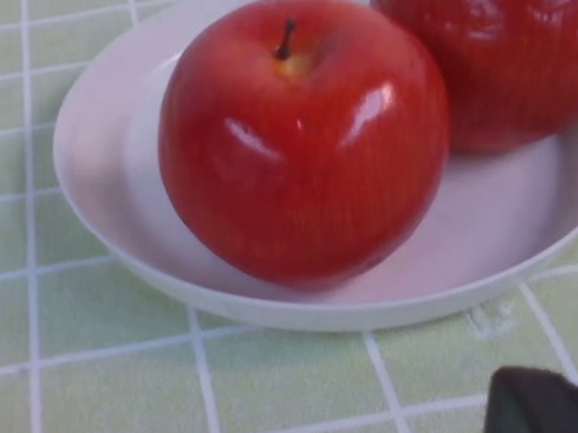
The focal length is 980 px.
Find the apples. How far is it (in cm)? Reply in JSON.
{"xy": [303, 139], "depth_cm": 24.3}
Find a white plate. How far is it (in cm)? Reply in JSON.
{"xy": [111, 139], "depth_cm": 35.6}
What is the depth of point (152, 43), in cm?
38.4
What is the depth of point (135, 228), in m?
0.321
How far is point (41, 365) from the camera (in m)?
0.288
